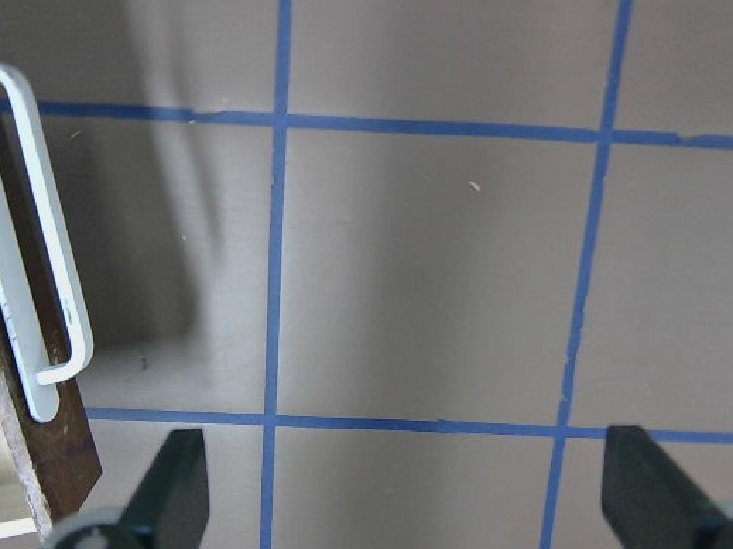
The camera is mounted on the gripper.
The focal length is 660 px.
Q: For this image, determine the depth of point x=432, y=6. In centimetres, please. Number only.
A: 46.5
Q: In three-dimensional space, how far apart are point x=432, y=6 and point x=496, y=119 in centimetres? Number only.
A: 9.1
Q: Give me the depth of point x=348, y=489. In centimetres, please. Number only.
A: 55.1
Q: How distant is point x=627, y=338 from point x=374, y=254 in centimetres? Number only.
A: 21.2
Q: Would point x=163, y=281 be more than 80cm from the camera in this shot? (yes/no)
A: no
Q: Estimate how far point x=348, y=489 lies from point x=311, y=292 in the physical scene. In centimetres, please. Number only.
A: 17.2
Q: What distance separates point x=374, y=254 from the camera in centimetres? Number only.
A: 50.6
